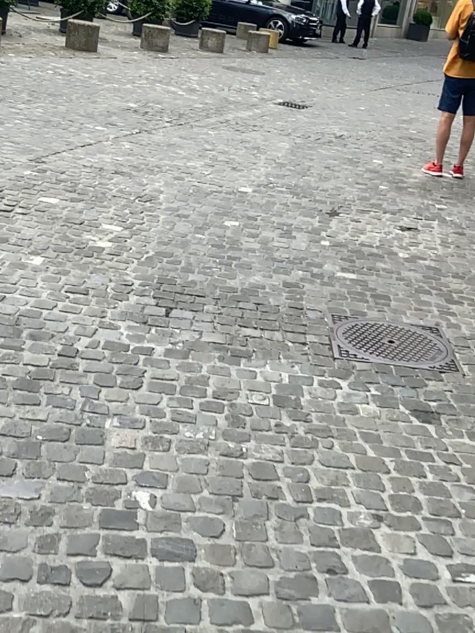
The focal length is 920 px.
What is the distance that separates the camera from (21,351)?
3277 millimetres

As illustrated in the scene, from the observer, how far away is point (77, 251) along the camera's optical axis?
4.43 meters

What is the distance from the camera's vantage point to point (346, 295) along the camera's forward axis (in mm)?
4389

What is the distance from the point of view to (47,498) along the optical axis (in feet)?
7.92

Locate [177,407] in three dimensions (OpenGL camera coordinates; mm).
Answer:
(-197, -296, -3033)

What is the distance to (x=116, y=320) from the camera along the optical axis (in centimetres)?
368

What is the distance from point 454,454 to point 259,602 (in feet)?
3.53

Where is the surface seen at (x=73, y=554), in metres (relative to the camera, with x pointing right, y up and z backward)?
(-0.39, -0.56, -2.20)

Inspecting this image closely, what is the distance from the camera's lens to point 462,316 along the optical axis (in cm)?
436

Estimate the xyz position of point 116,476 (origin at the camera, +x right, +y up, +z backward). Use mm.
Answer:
(-334, -441, -2567)

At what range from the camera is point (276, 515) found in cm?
249

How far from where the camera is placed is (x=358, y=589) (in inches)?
88.0

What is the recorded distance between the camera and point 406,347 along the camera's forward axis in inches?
152
